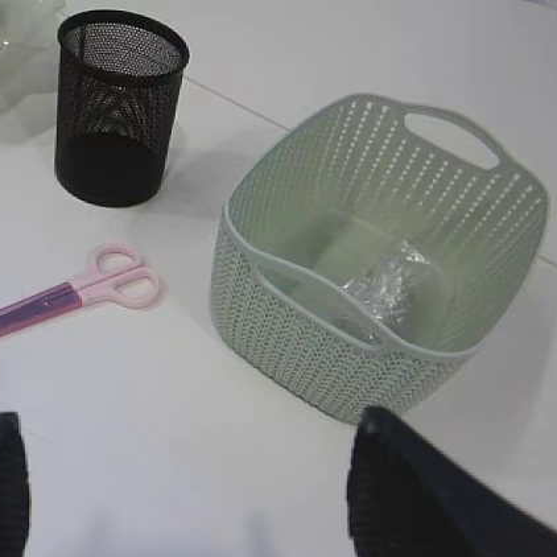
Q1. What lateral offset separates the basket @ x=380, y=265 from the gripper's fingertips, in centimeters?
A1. 12.8 centimeters to the right

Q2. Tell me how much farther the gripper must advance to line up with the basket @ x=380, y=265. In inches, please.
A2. 10.9 inches

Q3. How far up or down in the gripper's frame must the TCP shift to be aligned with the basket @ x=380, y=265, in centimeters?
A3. 8.1 centimeters down

